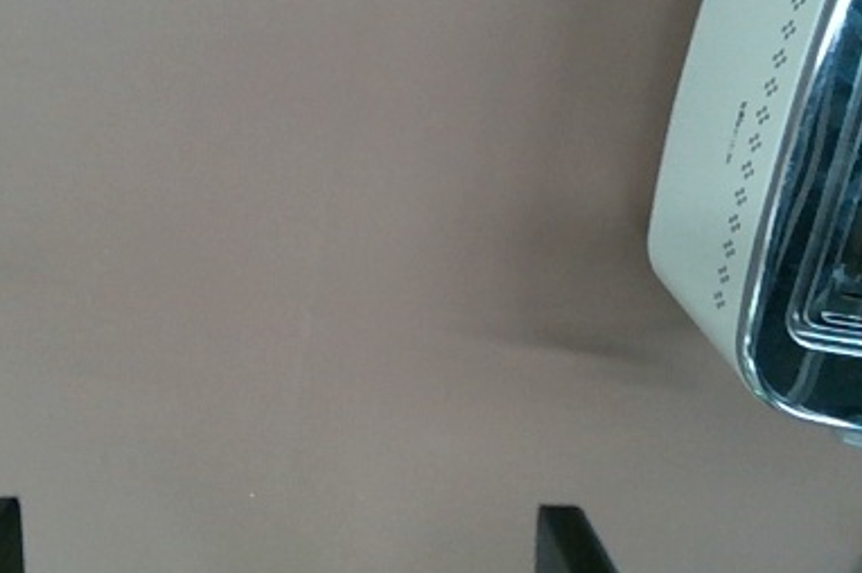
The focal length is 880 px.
The in-plane displacement between the gripper axis and the toaster near [858, 222] amounts to 26 cm to the right and 2 cm up.
Counting only the direction the gripper points, the toaster near [858, 222] is ahead of the jaw tips by 25 cm.
